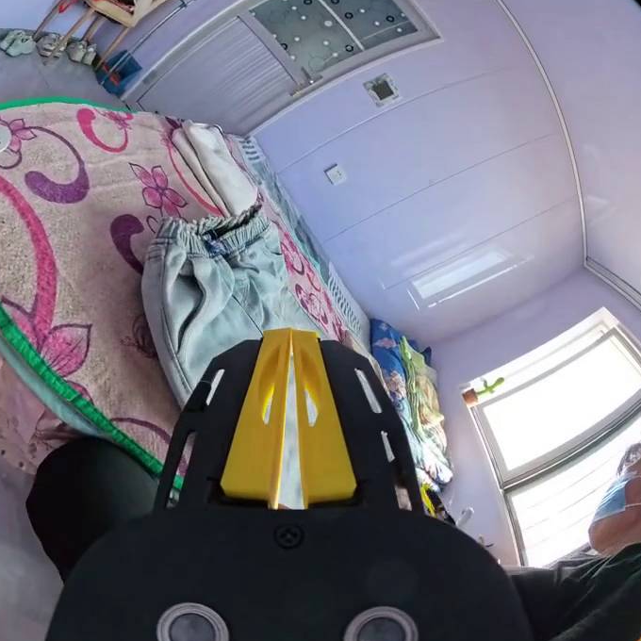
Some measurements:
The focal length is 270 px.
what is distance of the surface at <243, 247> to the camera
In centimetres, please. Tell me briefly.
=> That's 53.2 centimetres.
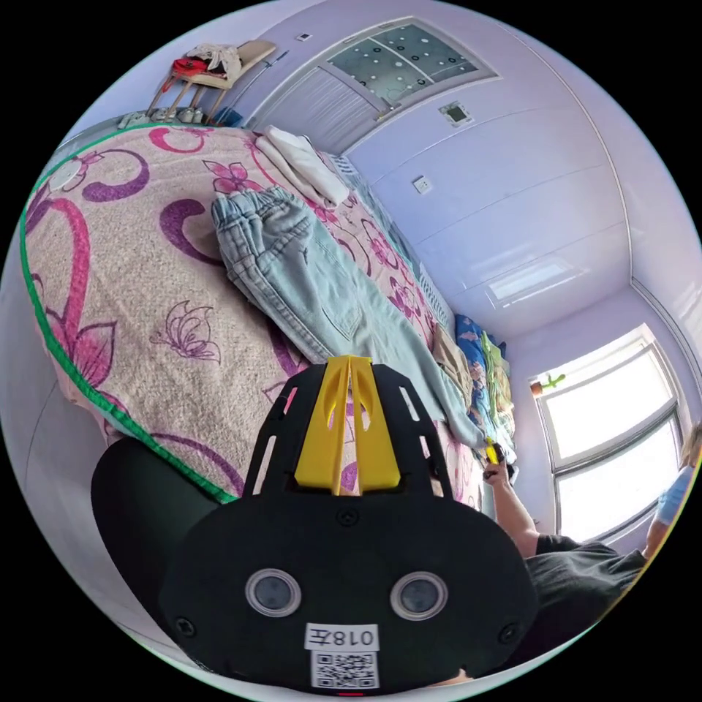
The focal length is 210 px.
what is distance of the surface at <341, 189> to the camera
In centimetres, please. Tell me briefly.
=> That's 53.2 centimetres.
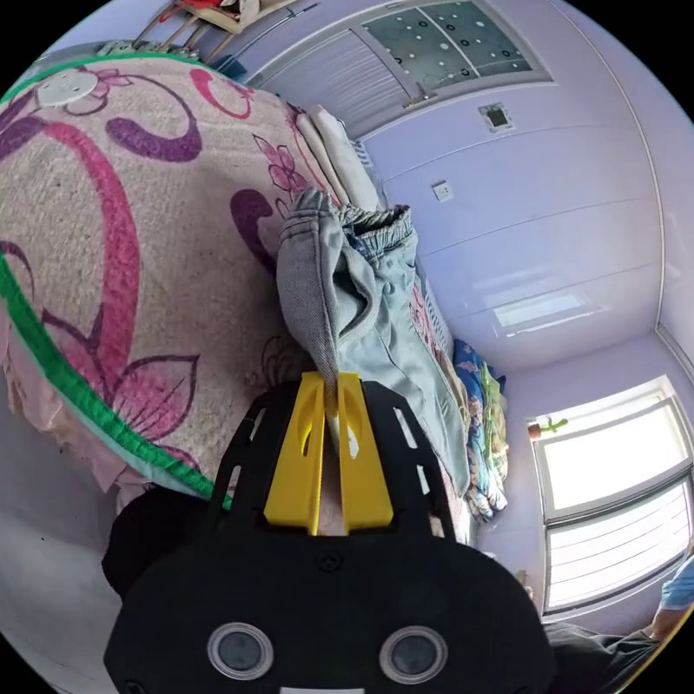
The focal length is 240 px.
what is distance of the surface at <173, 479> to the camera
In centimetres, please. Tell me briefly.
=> That's 14.4 centimetres.
